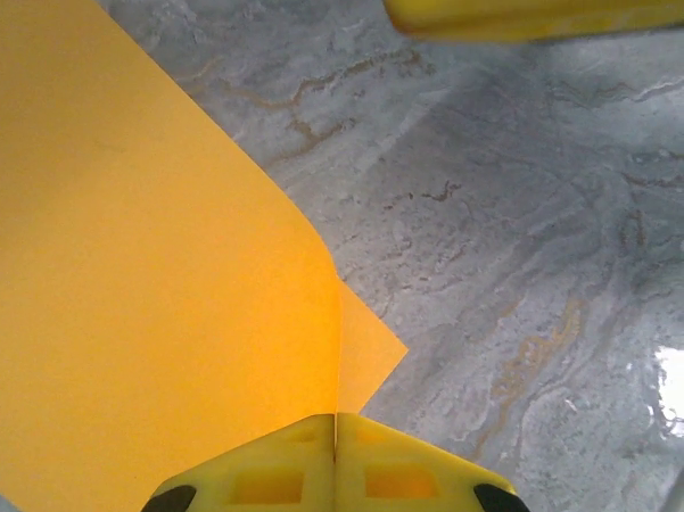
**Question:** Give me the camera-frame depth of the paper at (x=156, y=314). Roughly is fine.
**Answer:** The paper at (x=156, y=314) appears at a camera distance of 5 inches.

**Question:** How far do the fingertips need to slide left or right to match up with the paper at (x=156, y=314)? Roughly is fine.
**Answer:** For the fingers to line up with the paper at (x=156, y=314), the hand should shift 2 inches to the left.

